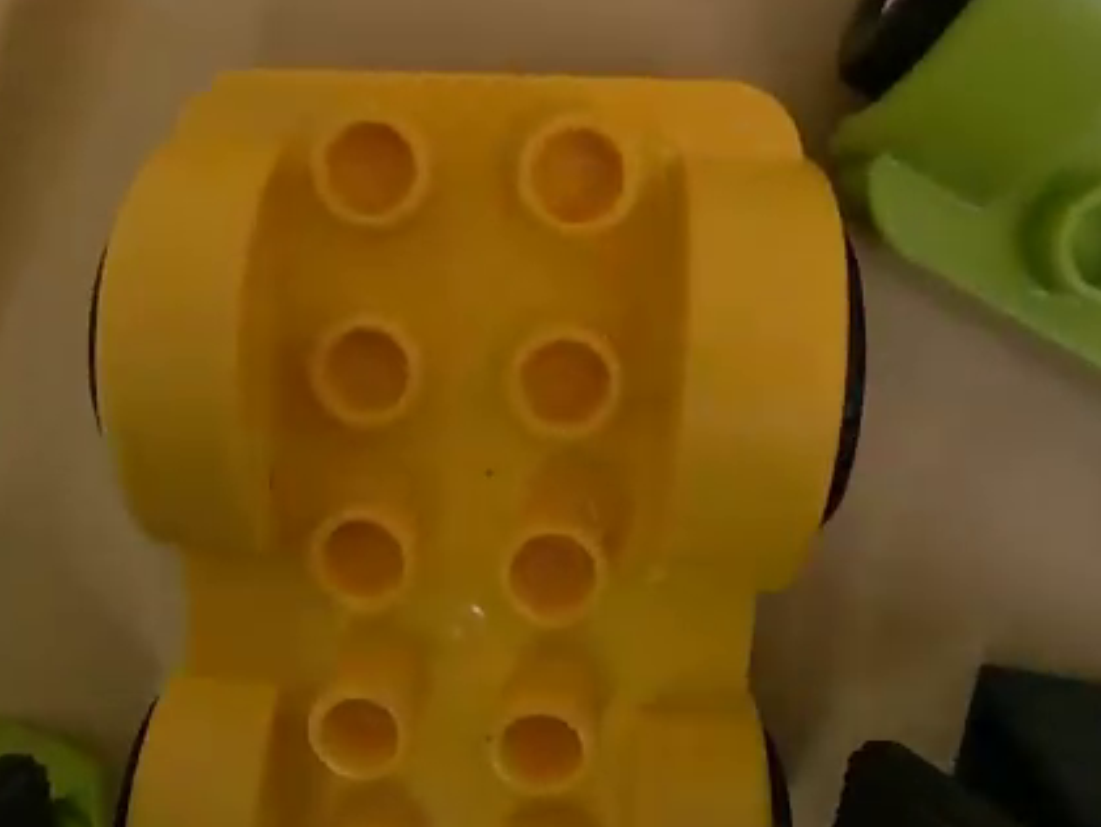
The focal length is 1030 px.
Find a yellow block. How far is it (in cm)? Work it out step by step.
Location: (469, 359)
Edges: (186, 563), (796, 563)
Span in pixels = 796 - 186 = 610 px
Real span ≈ 4.9 cm
Distance from the camera = focal length · real span / span in pixels = 1030 · 4.9 / 610 = 8.3 cm
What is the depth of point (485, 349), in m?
0.079
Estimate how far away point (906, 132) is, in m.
0.082
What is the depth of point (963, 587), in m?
0.108
